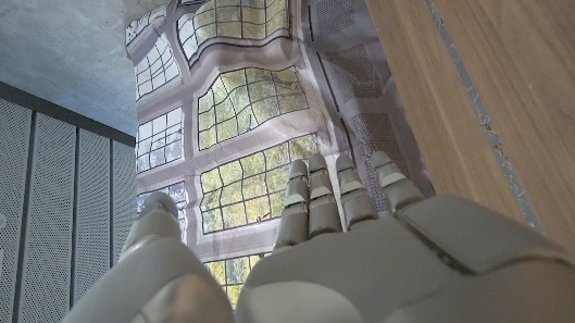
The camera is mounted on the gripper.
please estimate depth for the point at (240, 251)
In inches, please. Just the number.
22.1
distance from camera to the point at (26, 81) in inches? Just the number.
45.1
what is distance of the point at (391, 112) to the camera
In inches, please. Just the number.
22.9
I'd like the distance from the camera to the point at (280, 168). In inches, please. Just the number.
22.2
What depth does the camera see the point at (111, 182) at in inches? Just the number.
57.4
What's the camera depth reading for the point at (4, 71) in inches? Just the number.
42.4
